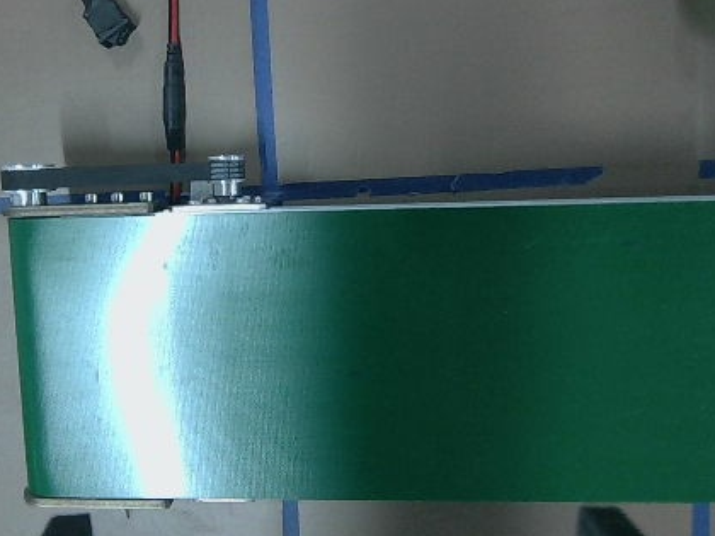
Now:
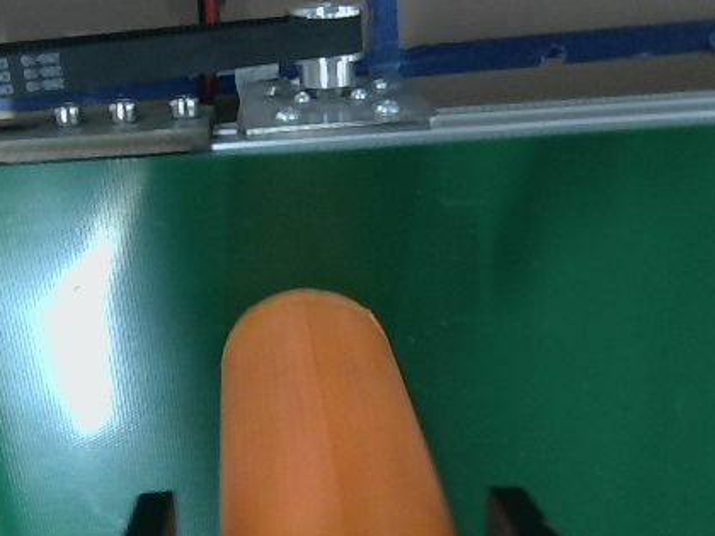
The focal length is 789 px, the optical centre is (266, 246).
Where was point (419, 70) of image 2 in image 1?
[290, 197]
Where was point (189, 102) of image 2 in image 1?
[148, 194]
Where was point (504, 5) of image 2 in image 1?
[335, 164]
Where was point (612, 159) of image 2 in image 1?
[348, 228]
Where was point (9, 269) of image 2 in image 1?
[56, 270]
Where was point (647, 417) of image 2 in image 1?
[385, 375]
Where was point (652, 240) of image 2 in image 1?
[374, 271]
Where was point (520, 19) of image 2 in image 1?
[343, 171]
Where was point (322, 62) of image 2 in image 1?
[222, 182]
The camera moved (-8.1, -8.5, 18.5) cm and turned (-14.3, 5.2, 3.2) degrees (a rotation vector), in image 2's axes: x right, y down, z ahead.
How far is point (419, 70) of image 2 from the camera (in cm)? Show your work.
Match in image 1: (290, 197)
Lens distortion: small
Corrected for the turn = (290, 197) rotated by (14.3, -5.2, -3.2) degrees = (209, -8)
Shift in x = 209 - 419 = -210 px
Pixels from centre = 209 - 266 = -57 px
Depth = (focal length * move right - pixels from centre * move ahead) / shift = (789 * (-8.1) - (-57) * 18.5) / (-210) = (-6390.9 - (-1054.5)) / (-210) = -5336.4 / (-210) = 25.4 cm
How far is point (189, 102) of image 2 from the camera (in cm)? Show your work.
Match in image 1: (148, 194)
Lens distortion: small
Corrected for the turn = (148, 194) rotated by (14.3, -5.2, -3.2) degrees = (57, -5)
Shift in x = 57 - 189 = -132 px
Pixels from centre = 57 - 266 = -209 px
Depth = (focal length * move right - pixels from centre * move ahead) / shift = (789 * (-8.1) - (-209) * 18.5) / (-132) = (-6390.9 - (-3866.5)) / (-132) = -2524.4 / (-132) = 19.1 cm
